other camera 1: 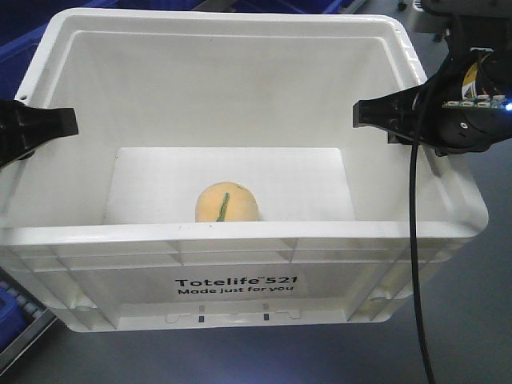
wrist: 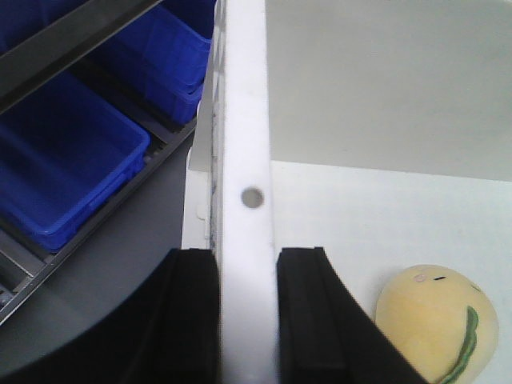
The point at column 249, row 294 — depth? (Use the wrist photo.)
0.089 m
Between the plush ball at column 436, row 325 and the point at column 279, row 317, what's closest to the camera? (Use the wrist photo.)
the point at column 279, row 317
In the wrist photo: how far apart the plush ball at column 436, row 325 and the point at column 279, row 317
0.205 m
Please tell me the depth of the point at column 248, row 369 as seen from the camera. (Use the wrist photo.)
0.083 m
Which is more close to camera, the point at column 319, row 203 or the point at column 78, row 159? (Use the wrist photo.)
the point at column 319, row 203
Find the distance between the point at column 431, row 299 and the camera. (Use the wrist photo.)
0.257 m
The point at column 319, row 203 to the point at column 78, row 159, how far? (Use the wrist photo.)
0.938 m
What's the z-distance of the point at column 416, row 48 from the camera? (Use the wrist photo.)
0.237 m
